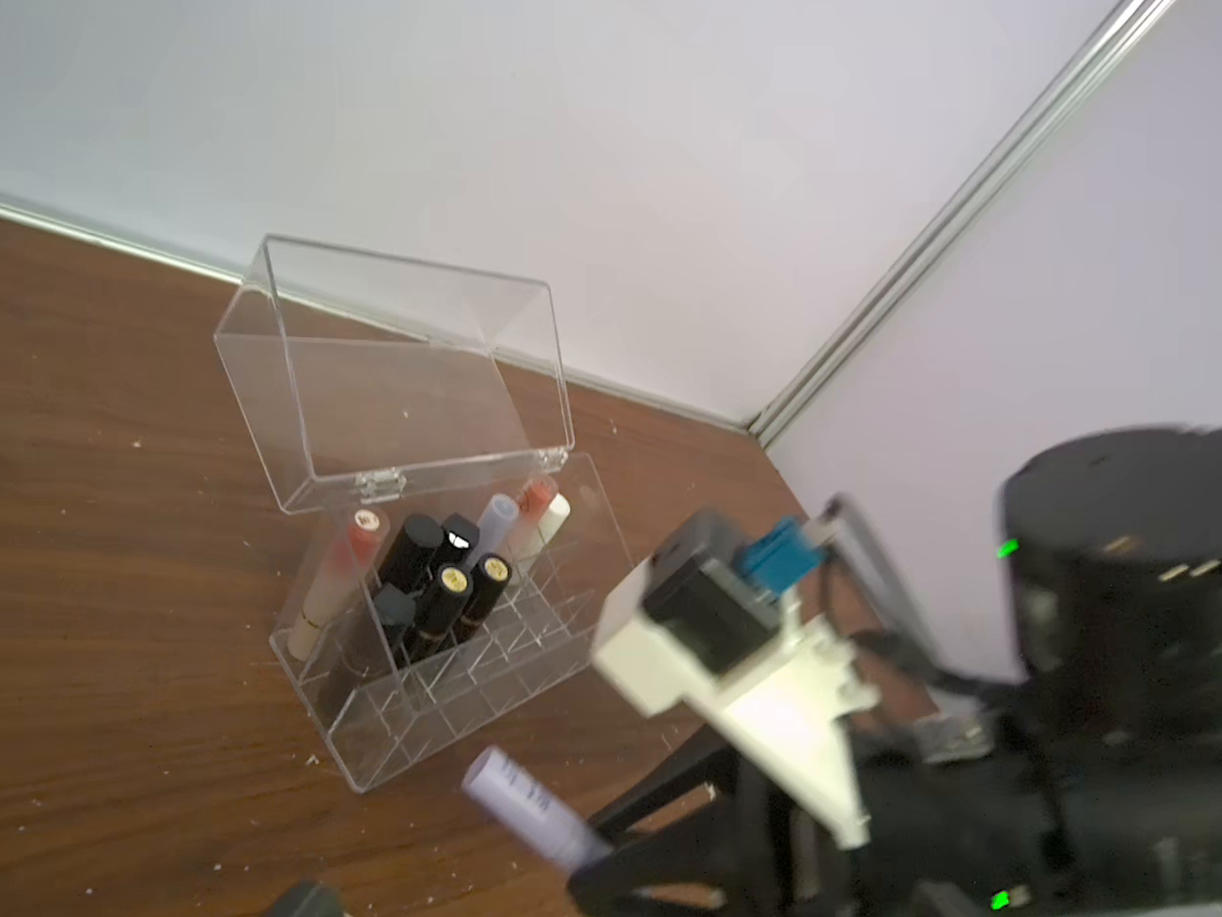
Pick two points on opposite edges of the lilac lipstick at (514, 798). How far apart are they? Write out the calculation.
Real size ≈ 5.6 cm
Edges: (473, 763), (592, 863)
Apparent size = sqrt((592 - 473)^2 + (863 - 763)^2) = 155 px
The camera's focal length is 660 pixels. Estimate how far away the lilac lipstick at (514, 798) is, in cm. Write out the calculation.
Depth = focal length * real size / apparent size = 660 * 5.6 / 155 = 23.8 cm
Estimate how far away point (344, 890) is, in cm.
27.8
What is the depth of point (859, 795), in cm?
19.1
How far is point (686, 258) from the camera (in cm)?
68.9
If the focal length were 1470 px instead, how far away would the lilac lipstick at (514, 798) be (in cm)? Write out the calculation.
Depth = focal length * real size / apparent size = 1470 * 5.6 / 155 = 53.1 cm
